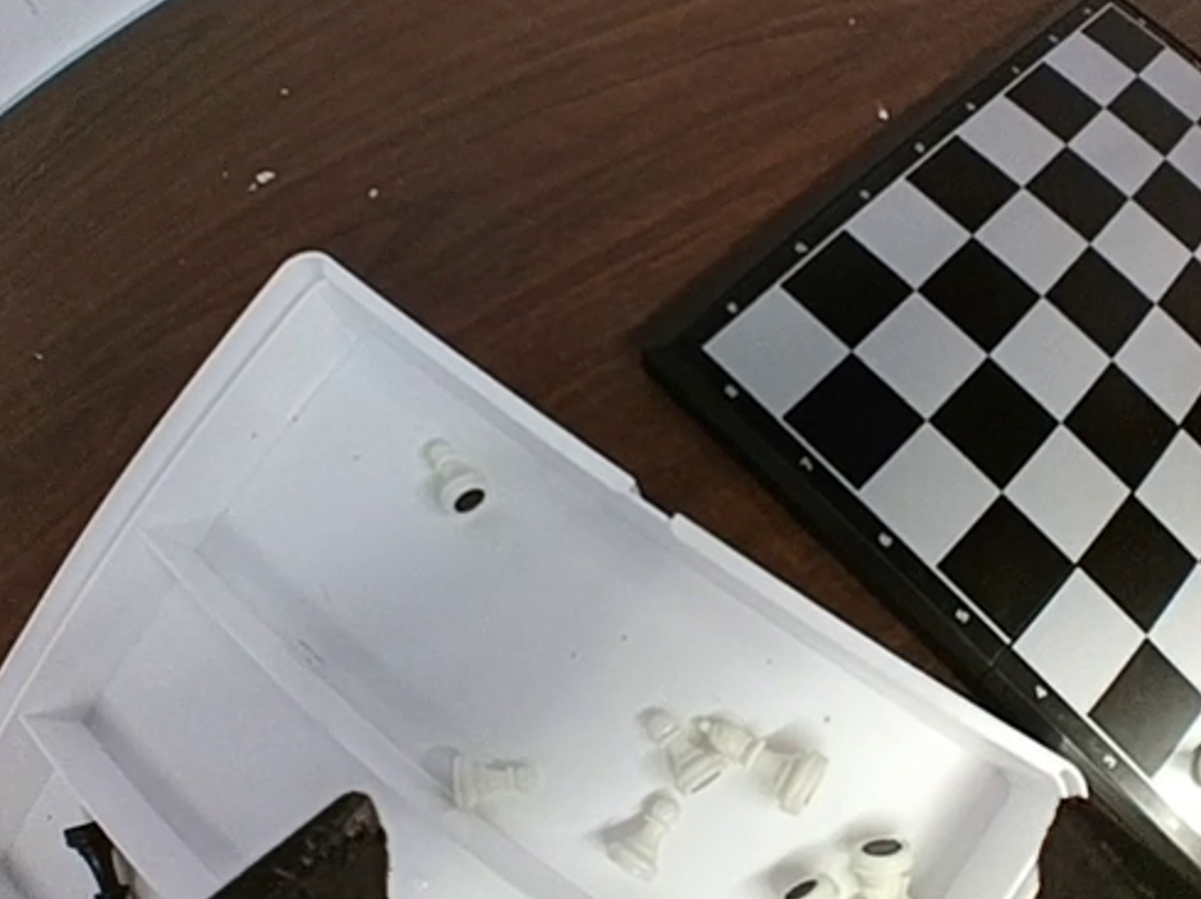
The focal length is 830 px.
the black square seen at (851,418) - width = 0.031 metres
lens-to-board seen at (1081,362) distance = 0.251 metres
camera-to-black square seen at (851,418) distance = 0.245 metres
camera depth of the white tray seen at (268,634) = 0.230 metres
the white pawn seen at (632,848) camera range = 0.211 metres
